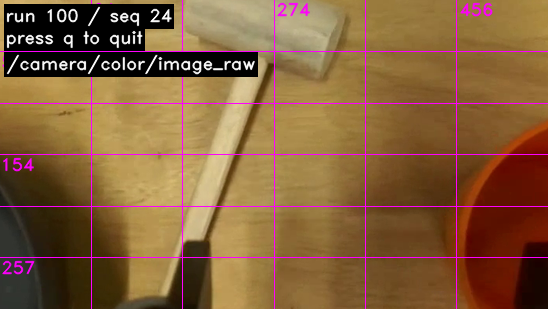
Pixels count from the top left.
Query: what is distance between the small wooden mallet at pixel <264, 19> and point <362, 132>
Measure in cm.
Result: About 6.6 centimetres
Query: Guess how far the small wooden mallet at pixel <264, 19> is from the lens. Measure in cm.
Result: About 23.7 centimetres
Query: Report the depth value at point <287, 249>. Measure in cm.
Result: About 25.9 centimetres
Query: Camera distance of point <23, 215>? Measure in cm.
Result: About 21.0 centimetres
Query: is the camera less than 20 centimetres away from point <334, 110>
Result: Nope
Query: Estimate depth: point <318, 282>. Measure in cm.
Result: About 25.7 centimetres
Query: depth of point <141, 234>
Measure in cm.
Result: About 26.8 centimetres
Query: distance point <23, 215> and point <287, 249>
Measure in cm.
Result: About 11.3 centimetres
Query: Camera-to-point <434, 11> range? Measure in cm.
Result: About 25.7 centimetres
